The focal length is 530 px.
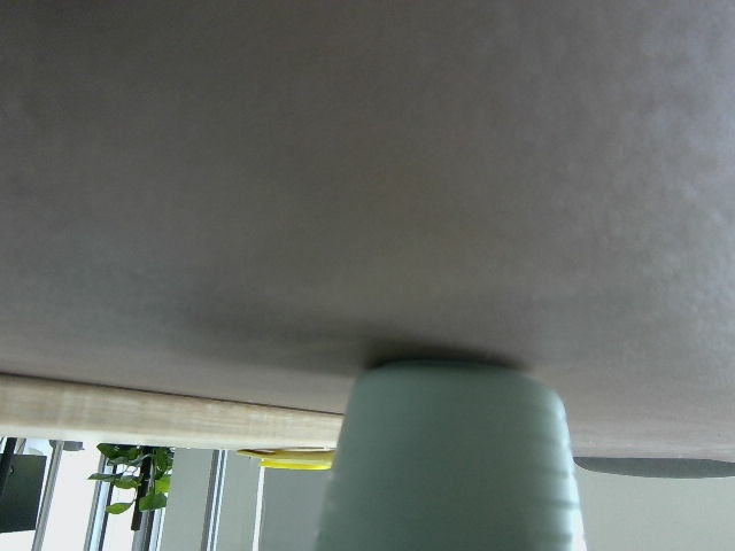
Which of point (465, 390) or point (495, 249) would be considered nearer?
point (495, 249)

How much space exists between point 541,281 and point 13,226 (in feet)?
0.230

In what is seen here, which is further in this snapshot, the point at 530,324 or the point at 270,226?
the point at 530,324

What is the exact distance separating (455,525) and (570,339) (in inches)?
1.97

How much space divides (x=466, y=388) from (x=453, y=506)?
0.091ft

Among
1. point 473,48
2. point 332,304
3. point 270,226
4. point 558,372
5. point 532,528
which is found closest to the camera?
point 473,48

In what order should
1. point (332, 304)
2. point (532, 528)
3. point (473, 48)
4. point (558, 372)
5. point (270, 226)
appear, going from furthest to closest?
point (558, 372), point (532, 528), point (332, 304), point (270, 226), point (473, 48)

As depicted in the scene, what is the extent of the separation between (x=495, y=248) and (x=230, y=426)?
20.8cm

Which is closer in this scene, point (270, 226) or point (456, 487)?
point (270, 226)

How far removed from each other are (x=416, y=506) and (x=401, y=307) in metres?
0.056

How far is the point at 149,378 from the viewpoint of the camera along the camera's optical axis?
7.37 inches

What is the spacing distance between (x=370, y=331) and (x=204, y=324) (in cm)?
3.4

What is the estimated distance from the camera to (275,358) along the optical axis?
142 mm

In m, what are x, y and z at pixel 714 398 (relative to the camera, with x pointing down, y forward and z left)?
(0.043, 0.182, -0.119)

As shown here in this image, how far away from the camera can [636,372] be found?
139 mm

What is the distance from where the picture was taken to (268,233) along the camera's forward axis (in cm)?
6.4

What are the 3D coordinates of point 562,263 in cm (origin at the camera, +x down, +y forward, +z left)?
(-0.1, 7.0, -2.5)

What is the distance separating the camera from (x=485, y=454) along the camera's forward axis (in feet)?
0.424

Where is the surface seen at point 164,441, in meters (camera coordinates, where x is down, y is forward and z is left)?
(0.078, 0.245, 0.094)

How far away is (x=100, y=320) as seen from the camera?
0.358ft

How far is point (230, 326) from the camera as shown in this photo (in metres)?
0.110

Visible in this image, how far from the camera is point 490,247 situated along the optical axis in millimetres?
65

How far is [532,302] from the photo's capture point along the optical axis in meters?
0.086
